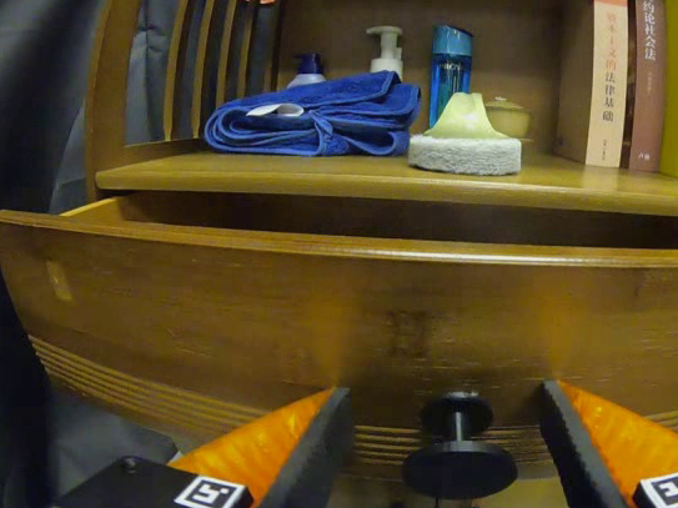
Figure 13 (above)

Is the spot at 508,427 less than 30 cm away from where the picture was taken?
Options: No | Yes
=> Yes
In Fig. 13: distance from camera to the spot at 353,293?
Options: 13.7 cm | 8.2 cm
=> 13.7 cm
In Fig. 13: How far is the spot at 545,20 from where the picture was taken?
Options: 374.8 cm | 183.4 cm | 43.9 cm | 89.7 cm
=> 43.9 cm
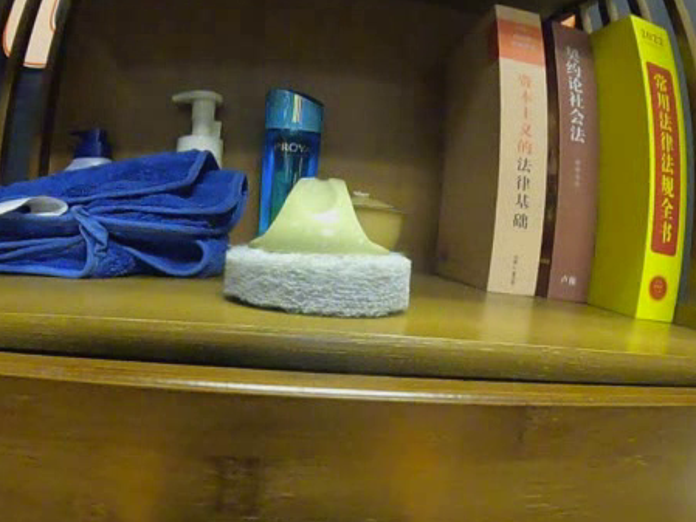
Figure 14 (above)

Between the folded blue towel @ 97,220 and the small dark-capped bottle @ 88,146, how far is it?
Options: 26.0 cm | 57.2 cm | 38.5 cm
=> 26.0 cm
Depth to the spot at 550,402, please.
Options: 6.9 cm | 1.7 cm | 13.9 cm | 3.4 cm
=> 13.9 cm
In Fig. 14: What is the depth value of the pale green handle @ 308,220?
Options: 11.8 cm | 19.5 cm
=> 19.5 cm
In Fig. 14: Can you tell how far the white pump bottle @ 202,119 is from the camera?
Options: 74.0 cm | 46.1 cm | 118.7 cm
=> 46.1 cm
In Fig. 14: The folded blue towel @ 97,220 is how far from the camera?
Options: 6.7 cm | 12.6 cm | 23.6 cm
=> 23.6 cm
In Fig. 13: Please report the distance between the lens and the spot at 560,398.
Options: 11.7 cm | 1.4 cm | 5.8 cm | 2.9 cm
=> 11.7 cm
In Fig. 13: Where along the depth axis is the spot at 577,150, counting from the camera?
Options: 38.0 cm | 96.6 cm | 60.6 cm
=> 38.0 cm
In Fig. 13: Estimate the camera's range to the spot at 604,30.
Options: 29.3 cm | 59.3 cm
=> 29.3 cm
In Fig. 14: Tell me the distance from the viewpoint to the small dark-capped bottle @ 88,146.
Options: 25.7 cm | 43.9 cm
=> 43.9 cm
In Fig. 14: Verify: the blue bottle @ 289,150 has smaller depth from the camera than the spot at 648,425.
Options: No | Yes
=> No
